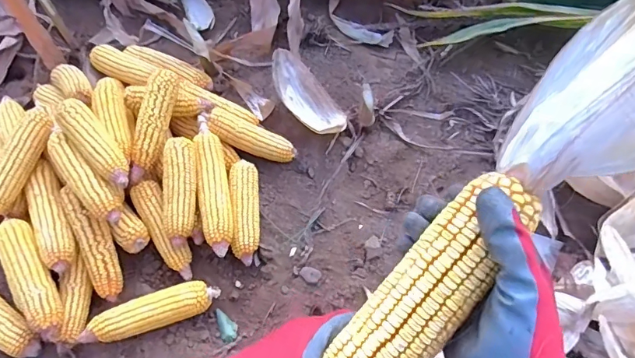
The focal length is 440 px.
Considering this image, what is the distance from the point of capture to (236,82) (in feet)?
3.185

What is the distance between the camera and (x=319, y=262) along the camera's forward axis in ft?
2.606

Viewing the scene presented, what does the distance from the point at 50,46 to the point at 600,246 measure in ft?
3.831

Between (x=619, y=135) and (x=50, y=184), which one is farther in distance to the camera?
(x=50, y=184)

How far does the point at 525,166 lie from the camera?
0.273m

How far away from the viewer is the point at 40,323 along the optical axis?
2.178 ft

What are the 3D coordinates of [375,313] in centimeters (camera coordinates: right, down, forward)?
(3.7, 8.6, 28.3)

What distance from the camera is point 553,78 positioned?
0.299 m

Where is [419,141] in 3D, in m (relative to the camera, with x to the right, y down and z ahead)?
(0.213, -0.079, 0.927)

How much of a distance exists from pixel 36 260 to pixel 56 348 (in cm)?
14.2

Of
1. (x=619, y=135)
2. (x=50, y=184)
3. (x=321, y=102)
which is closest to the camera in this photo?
(x=619, y=135)

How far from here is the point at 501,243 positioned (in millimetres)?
252

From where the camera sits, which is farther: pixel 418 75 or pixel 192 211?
pixel 418 75

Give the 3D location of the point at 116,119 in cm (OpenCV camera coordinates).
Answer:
(-36.7, -10.9, 80.8)

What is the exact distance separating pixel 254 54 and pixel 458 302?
2.743 ft

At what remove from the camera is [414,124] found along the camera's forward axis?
3.098 ft

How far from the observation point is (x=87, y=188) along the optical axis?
70.5 centimetres

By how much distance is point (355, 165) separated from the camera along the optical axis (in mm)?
891

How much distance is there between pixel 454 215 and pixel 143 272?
652 millimetres

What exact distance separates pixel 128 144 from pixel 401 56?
0.629 metres

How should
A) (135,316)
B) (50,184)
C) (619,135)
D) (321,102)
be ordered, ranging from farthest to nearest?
(321,102)
(50,184)
(135,316)
(619,135)

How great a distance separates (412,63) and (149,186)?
2.074 ft
